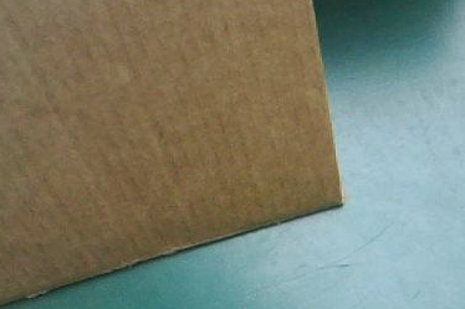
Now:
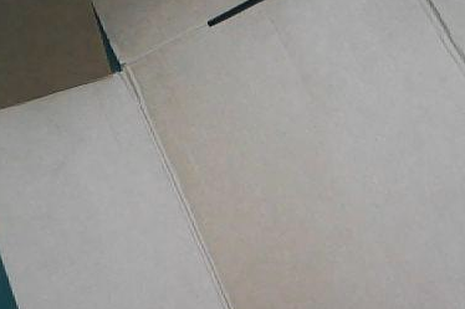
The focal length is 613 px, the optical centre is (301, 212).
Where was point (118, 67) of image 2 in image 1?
out of view
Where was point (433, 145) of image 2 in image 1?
out of view
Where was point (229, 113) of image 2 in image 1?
out of view
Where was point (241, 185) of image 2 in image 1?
out of view
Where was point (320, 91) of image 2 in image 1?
out of view
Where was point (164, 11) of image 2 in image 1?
out of view
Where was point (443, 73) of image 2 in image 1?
out of view
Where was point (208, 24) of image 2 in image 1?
out of view
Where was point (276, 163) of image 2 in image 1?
out of view
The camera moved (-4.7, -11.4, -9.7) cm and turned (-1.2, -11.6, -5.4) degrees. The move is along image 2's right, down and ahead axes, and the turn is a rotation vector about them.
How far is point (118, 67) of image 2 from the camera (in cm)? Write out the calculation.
Match in image 1: out of view, so can't triangulate
Depth ≈ 39.0 cm
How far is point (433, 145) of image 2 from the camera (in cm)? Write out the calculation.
Match in image 1: out of view, so can't triangulate
Depth ≈ 34.3 cm
